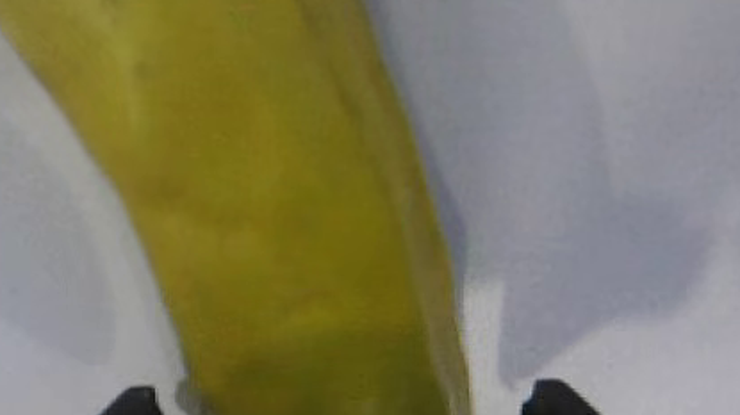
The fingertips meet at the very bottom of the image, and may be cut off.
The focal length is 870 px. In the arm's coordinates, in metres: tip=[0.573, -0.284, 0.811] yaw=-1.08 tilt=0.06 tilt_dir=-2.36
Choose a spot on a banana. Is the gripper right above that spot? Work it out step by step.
Banana: pixel (257, 225)
Spot straight below the gripper: (339, 409)
Offset right in the image ≈ -0.010 m
Offset up in the image ≈ 0.037 m
Image right, in the arm's axes = (cos(yaw), sin(yaw)) = (cos(-1.08), sin(-1.08)) = (0.471, -0.882)
Image up, in the arm's axes = (-sin(yaw), cos(yaw)) = (0.882, 0.471)
Move = offset right × image right + offset up × image up = -0.010 × (0.471, -0.882) + 0.037 × (0.882, 0.471) = (0.028, 0.026) m
Target = tip + move = (0.573, -0.284) + (0.028, 0.026) = (0.601, -0.258) m
Distance to move = √(0.028² + 0.026²) = 0.038 m
Lined up (within 0.02 m)? 0.038 ≥ 0.02, so no
